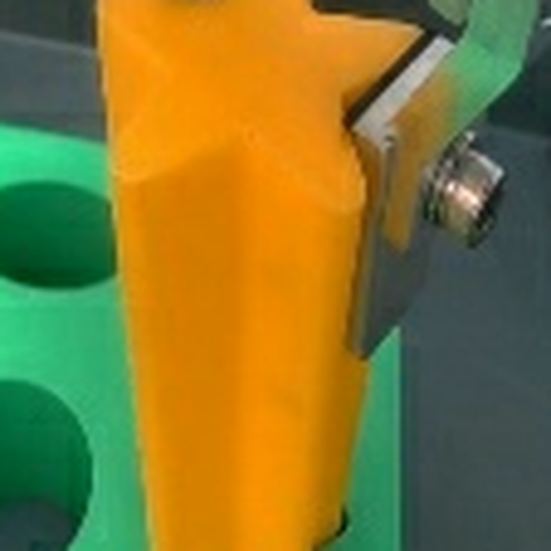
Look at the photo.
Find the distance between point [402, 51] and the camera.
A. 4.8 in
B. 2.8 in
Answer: A. 4.8 in
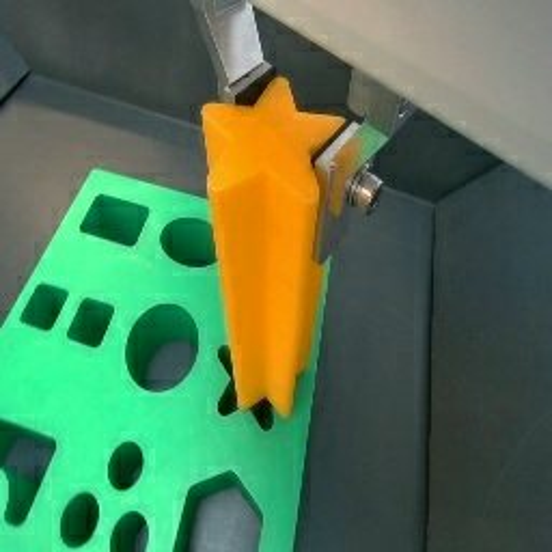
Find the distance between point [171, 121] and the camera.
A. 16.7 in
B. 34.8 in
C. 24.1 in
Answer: A. 16.7 in
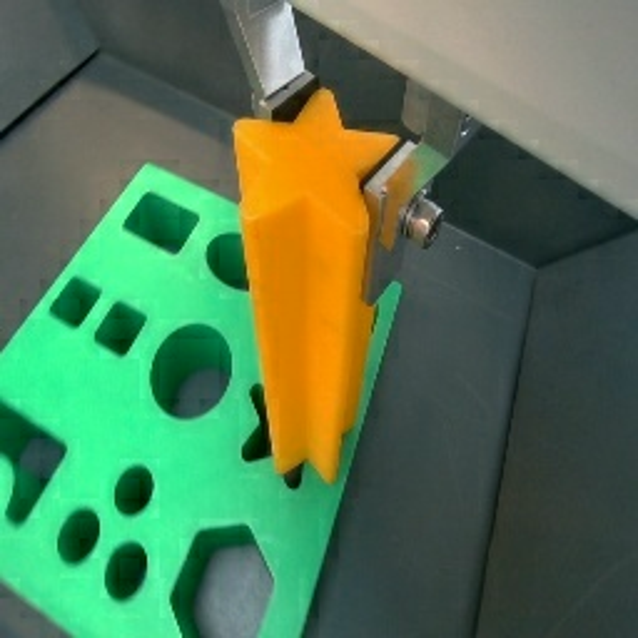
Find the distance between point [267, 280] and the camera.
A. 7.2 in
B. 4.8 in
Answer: B. 4.8 in
